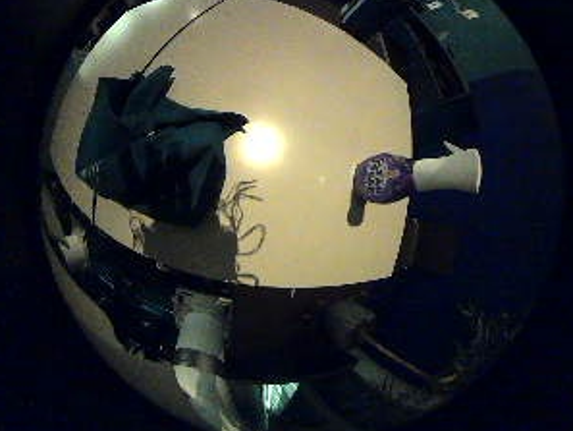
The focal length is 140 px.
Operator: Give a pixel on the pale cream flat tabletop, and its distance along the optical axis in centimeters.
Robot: (303, 84), 23.6 cm
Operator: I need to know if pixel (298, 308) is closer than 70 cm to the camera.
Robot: no
